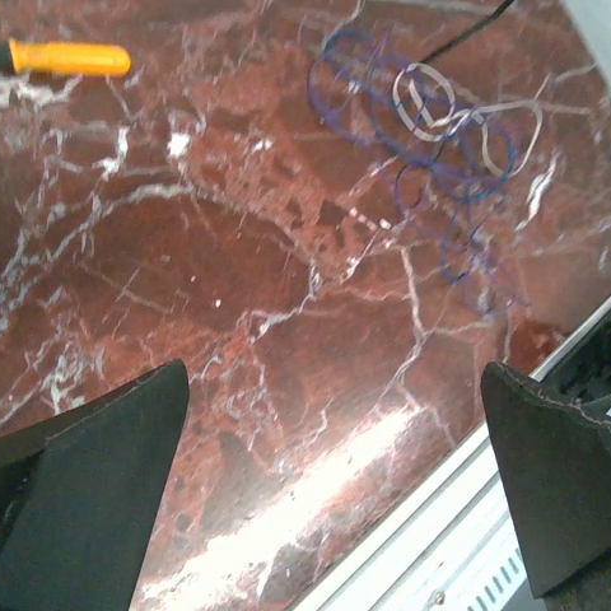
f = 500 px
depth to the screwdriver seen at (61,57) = 33.0 centimetres
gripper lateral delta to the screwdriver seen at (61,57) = 17.8 centimetres left
